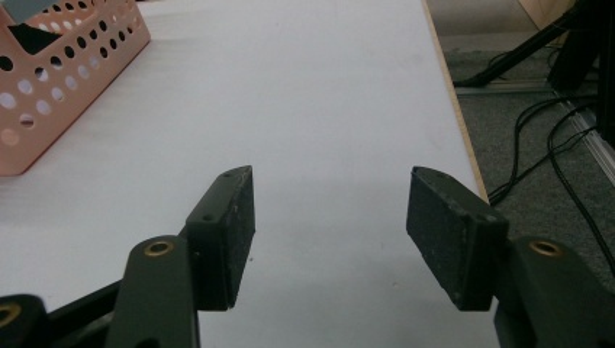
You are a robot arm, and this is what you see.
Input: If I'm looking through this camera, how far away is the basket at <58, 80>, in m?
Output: I'd say 0.218 meters.
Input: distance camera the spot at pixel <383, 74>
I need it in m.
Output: About 0.214 meters.
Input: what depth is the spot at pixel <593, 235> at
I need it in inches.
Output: 30.9 inches, roughly.
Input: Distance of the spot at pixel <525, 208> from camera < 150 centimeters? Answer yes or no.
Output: yes
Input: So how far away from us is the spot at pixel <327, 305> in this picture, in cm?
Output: It's roughly 11.7 centimeters from the lens.
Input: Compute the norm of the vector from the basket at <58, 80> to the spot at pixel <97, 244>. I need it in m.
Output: roughly 0.139 meters
